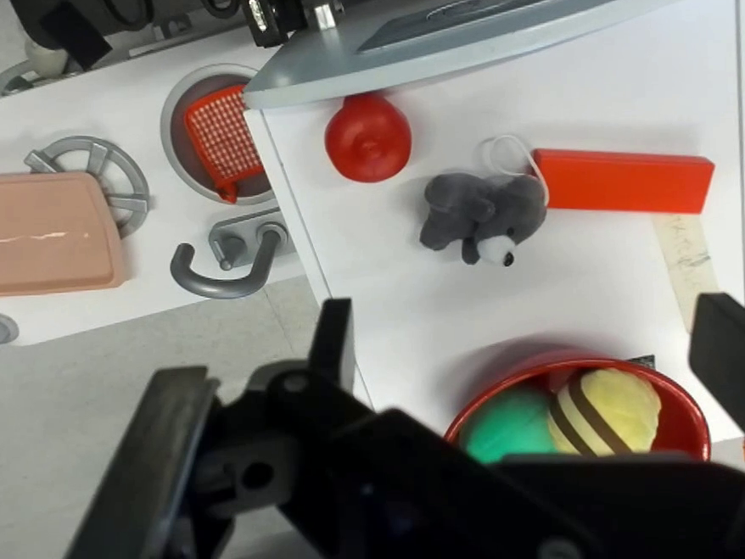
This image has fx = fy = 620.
The Euclidean distance from the green toy at <508, 425> to the red block at <627, 181> measures 6 inches.
The straight-line distance between the glossy red bowl at <680, 422> and the red pepper-like toy at <370, 139> is 10 inches.
